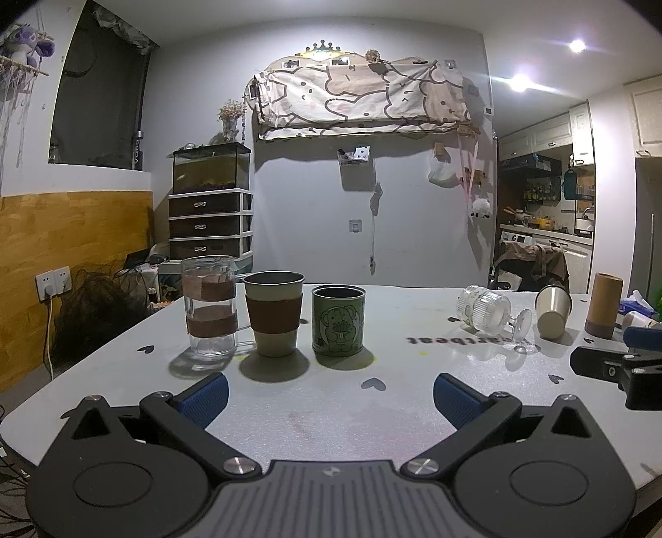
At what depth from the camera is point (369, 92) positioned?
4.006 ft

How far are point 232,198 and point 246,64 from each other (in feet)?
2.43

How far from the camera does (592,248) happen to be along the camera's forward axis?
160.9cm

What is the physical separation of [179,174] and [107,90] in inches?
24.49

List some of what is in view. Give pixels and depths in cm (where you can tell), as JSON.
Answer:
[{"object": "glass mug", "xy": [210, 307]}, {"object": "sleeved paper cup", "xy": [273, 319], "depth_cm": 37.6}, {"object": "green tin cup", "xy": [339, 326], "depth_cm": 39.6}]

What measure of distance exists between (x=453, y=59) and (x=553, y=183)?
7.432ft

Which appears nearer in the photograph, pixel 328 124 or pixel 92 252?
pixel 92 252

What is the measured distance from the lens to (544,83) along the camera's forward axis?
57.96 inches

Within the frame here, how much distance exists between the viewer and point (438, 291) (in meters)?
0.75

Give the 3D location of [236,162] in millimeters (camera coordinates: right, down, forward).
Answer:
(-377, -436, 1164)

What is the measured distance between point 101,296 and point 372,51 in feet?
4.76

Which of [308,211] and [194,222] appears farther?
[308,211]

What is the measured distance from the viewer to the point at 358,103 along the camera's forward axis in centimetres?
122.9

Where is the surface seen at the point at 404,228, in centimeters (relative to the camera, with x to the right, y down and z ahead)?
(32.4, -18.5, 135.3)

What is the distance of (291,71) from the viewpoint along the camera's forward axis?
1231mm

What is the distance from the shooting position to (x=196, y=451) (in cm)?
6.1

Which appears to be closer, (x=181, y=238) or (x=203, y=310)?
(x=203, y=310)

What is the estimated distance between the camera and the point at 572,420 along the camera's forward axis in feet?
0.21
